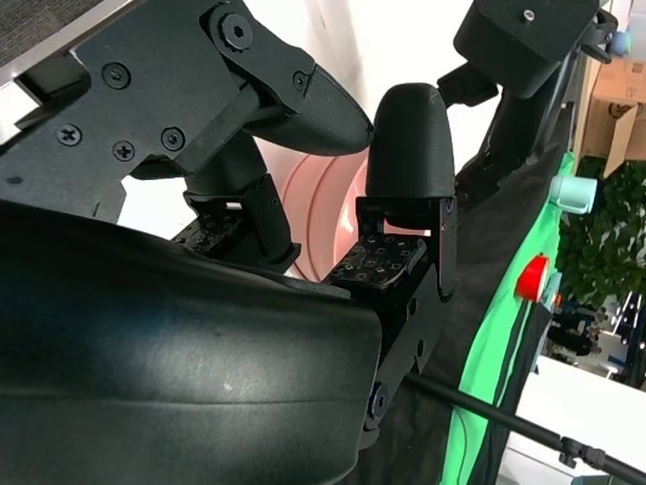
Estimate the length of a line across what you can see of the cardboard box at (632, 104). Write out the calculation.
Real size: about 43.9 cm
Endpoints: (619, 166), (642, 62)
Size in the image = sqrt((642 - 619)^2 + (166 - 62)^2) = 107 px
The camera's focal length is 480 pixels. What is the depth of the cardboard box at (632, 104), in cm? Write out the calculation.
Distance = focal length * real size / size in the image = 480 * 43.9 / 107 = 196.9 cm
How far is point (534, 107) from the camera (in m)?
0.310
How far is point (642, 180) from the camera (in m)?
3.691
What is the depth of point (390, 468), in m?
0.797
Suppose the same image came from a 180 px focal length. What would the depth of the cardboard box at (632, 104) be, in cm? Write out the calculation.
Distance = focal length * real size / size in the image = 180 * 43.9 / 107 = 73.9 cm
